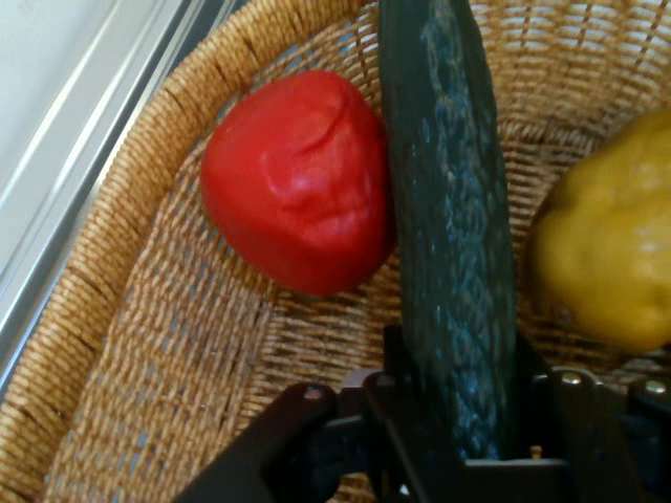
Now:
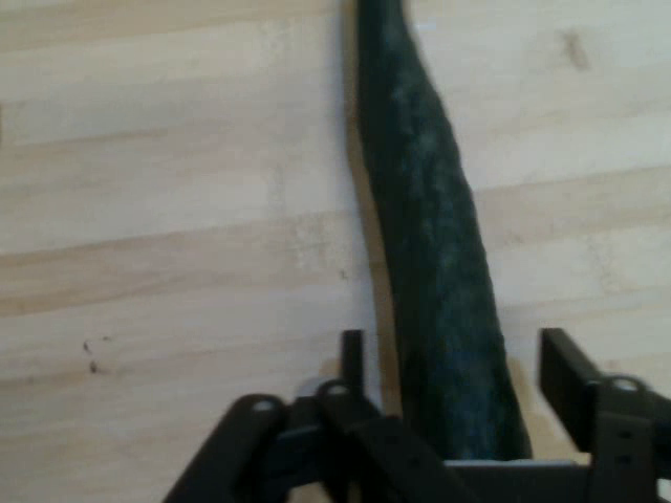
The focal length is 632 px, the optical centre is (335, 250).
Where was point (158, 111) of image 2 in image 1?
out of view
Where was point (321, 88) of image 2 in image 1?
out of view
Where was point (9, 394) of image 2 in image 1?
out of view
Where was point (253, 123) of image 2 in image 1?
out of view
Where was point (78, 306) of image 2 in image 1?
out of view
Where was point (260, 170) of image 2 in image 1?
out of view
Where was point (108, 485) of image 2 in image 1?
out of view
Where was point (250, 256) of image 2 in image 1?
out of view
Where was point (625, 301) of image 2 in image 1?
out of view
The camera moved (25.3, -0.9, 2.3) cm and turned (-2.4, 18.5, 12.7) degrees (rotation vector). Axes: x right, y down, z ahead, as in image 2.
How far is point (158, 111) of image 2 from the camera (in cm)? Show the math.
Match in image 1: out of view, so can't triangulate
Estimated depth ≈ 26.5 cm
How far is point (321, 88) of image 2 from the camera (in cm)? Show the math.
Match in image 1: out of view, so can't triangulate
Estimated depth ≈ 26.9 cm
